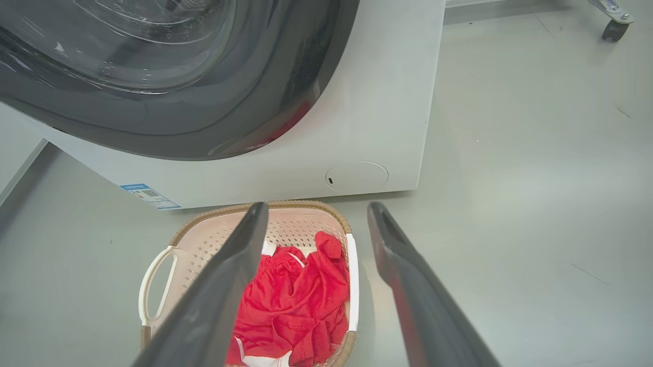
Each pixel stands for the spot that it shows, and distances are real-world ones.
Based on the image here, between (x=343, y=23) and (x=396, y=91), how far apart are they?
0.109 m

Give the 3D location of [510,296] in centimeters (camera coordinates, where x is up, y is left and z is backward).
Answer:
(-14.3, -28.5, -38.6)

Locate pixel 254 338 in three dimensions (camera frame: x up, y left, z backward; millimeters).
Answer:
(-205, 112, -387)

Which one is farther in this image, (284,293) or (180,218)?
(180,218)

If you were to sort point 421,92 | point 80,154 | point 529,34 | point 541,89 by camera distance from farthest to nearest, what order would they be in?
point 529,34, point 541,89, point 80,154, point 421,92

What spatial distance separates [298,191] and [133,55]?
1.010 feet

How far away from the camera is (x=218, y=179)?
472 mm

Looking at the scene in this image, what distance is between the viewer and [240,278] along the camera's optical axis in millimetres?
81

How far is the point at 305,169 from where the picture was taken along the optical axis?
0.437 meters

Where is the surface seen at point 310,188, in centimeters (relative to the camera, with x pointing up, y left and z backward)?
(3.1, 3.2, -48.7)

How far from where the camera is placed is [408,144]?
1.245ft

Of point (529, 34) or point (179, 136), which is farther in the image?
point (529, 34)

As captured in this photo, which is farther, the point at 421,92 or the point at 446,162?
the point at 446,162

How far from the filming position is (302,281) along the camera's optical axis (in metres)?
0.391

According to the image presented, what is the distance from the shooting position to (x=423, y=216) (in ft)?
1.597

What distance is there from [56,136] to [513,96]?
3.059 feet

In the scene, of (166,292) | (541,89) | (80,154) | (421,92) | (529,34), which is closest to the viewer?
(421,92)

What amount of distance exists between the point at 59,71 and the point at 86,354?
1.824 feet

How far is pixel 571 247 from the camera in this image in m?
0.403

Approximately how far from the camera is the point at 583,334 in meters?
0.338

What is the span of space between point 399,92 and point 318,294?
0.309 meters

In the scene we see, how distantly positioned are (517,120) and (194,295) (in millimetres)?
709

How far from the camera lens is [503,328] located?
0.366 m
